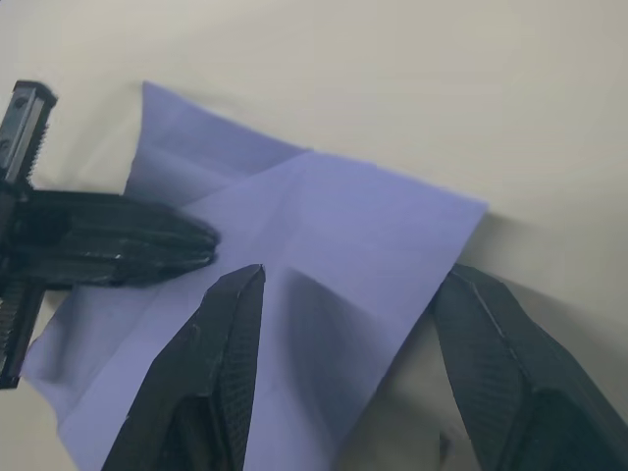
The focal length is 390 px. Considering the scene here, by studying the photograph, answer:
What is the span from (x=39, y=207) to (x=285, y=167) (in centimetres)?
9.7

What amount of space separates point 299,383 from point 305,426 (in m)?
0.01

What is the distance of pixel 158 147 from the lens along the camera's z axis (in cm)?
16.9

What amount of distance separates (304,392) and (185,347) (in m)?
0.04

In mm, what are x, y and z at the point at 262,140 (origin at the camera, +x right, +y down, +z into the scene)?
(-20, -35, 148)

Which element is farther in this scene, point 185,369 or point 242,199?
point 242,199

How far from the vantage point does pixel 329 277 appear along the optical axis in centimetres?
10.4

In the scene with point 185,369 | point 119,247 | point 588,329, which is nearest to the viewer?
point 185,369

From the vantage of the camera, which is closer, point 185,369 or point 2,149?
point 185,369

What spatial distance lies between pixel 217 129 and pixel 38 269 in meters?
0.08

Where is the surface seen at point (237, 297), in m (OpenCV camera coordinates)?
(-0.015, 0.013, 0.075)

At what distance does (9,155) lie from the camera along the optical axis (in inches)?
5.94

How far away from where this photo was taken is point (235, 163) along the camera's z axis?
0.494 feet

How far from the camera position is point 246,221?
0.14 m

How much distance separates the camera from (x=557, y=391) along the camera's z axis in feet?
0.18

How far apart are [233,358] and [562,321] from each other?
0.238ft

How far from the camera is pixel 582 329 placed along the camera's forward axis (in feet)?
0.27

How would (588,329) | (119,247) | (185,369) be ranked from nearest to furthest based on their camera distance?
(185,369), (588,329), (119,247)

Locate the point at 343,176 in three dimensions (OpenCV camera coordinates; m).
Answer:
(0.009, -0.017, 0.113)

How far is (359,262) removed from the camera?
3.94 inches

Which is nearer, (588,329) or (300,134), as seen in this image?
(588,329)

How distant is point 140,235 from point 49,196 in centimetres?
4.4

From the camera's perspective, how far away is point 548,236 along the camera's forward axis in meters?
0.09
